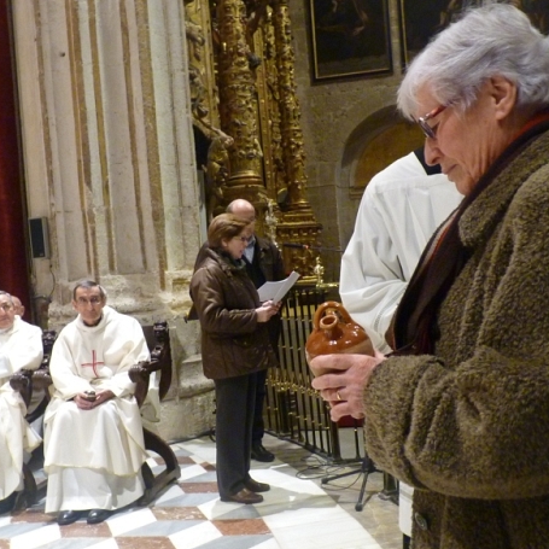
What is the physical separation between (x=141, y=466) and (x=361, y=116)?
1034 centimetres

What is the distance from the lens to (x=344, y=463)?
568 centimetres

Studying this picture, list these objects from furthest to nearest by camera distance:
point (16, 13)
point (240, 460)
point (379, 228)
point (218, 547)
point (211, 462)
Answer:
point (16, 13)
point (211, 462)
point (240, 460)
point (218, 547)
point (379, 228)

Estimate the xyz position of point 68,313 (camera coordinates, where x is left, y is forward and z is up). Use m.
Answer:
(1.65, 6.60, -0.31)

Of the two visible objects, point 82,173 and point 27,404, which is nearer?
point 27,404

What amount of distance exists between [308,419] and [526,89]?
5.50 meters

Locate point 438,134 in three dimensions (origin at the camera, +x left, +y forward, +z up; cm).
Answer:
(-26, 132, 22)

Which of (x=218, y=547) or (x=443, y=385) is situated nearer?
(x=443, y=385)

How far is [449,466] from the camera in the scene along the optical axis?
108 cm

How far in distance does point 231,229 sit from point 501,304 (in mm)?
3946

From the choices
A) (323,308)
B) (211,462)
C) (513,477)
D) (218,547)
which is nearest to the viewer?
(513,477)

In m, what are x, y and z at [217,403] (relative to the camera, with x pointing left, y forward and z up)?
(0.34, 4.92, -0.77)

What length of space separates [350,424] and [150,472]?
379 cm

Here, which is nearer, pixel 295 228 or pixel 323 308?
pixel 323 308

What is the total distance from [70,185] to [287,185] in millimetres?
5784

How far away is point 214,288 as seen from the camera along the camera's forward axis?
4.88 m

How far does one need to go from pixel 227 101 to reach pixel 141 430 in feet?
16.2

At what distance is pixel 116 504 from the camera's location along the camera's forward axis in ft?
15.9

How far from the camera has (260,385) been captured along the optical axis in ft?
19.9

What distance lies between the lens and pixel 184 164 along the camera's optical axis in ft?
22.7

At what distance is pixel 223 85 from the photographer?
9.13 m

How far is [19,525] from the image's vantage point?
472 cm

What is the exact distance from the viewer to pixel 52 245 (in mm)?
6828
